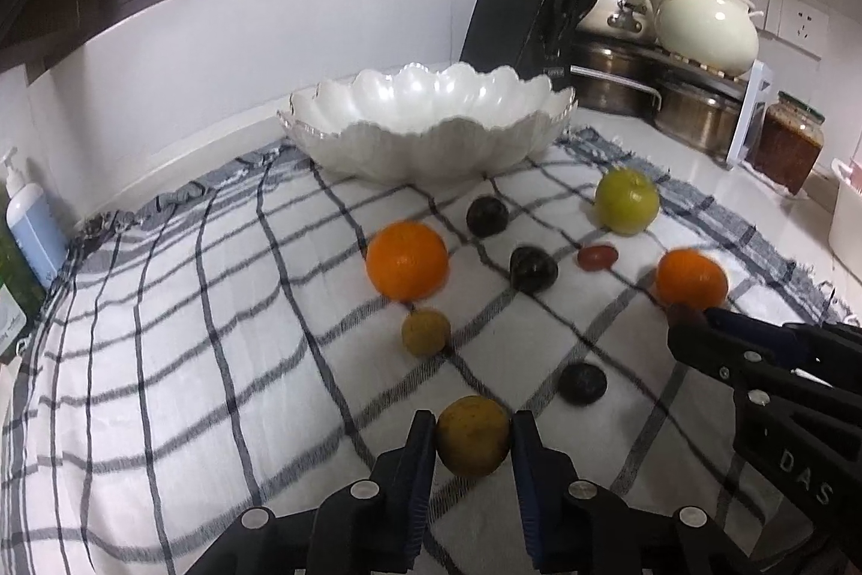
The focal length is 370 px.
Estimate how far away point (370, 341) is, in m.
0.181
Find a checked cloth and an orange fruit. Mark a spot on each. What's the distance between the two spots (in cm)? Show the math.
Checked cloth: pixel (215, 359), depth ≈ 17.0 cm
Orange fruit: pixel (408, 261), depth ≈ 18.1 cm
Offset in the image plane ≈ 12.3 cm
Depth offset = 18.1 - 17.0 = 1.1 cm
Total distance = sqrt(offset in the image plane^2 + depth offset^2) = sqrt(12.3^2 + 1.1^2) = 12.3 cm
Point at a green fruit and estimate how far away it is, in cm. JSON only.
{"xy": [628, 201], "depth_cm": 22.4}
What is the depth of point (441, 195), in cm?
27.6
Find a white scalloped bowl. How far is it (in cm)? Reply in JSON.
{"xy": [458, 123], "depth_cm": 20.9}
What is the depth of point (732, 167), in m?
0.384
